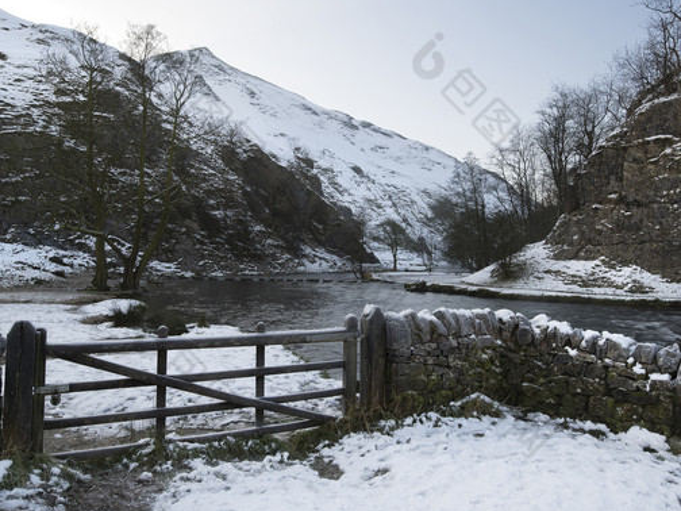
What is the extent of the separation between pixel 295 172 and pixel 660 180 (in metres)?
58.7

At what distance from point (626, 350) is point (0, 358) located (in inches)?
279

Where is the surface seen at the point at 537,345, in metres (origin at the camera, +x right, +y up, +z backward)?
(2.87, -1.31, -7.08)

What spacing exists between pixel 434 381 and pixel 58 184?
26.5m

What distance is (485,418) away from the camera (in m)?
6.47

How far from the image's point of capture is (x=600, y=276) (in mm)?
27719

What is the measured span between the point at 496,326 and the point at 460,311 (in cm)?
76

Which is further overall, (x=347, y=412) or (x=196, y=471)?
(x=347, y=412)

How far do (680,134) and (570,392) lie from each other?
2769 centimetres

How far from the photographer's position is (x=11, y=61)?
176 ft

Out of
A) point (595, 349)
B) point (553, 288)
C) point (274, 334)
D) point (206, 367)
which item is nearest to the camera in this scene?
point (274, 334)

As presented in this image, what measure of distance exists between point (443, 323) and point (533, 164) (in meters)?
43.2

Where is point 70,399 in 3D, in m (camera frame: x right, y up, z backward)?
(-3.90, -2.07, -6.91)

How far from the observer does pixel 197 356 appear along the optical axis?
32.7 feet

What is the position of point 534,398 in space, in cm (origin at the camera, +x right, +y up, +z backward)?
(278, -204, -699)

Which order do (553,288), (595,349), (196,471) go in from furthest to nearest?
(553,288)
(595,349)
(196,471)

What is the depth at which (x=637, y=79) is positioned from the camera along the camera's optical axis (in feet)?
130

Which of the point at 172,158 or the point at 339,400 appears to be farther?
the point at 172,158

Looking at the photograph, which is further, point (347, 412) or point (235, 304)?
point (235, 304)

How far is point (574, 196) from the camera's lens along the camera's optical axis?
1288 inches

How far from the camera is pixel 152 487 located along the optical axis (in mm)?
4355

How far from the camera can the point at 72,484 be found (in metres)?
4.28

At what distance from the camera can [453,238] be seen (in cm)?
5947
